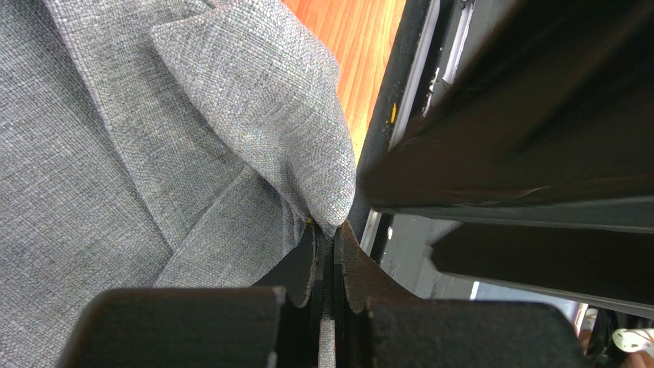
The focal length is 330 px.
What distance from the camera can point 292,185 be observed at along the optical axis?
13.2cm

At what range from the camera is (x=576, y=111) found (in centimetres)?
6.2

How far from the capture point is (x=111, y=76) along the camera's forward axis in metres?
0.106

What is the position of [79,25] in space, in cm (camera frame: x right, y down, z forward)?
(-7.5, -4.8, 9.7)

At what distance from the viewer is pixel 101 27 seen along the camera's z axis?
101 millimetres

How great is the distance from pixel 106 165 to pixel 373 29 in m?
0.139

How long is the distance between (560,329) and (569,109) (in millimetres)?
48

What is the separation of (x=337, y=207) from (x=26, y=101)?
101 mm

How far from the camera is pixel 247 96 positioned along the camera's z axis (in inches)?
4.41

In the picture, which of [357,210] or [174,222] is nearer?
[174,222]

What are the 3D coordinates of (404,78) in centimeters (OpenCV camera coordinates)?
(4.9, -7.2, 22.1)

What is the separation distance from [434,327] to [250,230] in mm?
120

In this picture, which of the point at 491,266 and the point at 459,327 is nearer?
the point at 459,327

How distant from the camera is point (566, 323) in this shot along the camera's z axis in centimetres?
3.2

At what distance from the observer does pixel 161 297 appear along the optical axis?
3.3cm

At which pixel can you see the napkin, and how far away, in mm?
[115,154], 113 mm

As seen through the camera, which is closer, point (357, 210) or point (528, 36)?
point (528, 36)

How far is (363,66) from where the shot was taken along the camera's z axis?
17.4 centimetres
